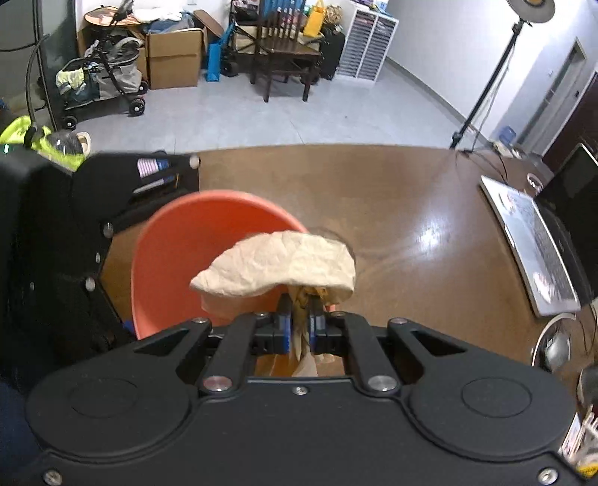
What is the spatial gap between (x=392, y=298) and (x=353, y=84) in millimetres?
2973

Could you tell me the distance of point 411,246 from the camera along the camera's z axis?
0.40 meters

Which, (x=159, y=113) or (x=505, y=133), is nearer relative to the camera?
(x=159, y=113)

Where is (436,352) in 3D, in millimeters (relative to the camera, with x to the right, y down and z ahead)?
(41, 33, 74)

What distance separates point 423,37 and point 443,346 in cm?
403.8

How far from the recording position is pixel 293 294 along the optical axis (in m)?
0.12

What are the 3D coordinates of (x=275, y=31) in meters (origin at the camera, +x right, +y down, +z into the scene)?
(-0.215, -1.703, 1.749)

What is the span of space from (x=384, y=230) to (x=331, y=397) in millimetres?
372

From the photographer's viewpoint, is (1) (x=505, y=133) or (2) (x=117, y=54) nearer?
(2) (x=117, y=54)

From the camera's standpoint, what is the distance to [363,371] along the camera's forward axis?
0.06m

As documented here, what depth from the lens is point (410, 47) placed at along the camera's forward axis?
2867 millimetres

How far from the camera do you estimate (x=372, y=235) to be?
0.39 metres

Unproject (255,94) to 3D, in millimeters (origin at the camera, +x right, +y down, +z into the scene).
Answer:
(-386, -1241, 2053)

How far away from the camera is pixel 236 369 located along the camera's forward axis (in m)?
0.06

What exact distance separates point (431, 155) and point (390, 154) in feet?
0.44

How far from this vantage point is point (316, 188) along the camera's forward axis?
424 mm

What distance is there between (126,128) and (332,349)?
2.06 m

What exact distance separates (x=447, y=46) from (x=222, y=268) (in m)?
3.77

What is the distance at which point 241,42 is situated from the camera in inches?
74.61

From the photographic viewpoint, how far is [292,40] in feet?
5.98

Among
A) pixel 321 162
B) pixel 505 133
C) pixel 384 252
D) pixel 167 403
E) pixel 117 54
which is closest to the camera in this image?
pixel 167 403

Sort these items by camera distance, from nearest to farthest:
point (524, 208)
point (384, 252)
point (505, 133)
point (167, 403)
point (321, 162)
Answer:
point (167, 403) → point (384, 252) → point (321, 162) → point (524, 208) → point (505, 133)

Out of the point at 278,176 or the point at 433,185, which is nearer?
the point at 278,176
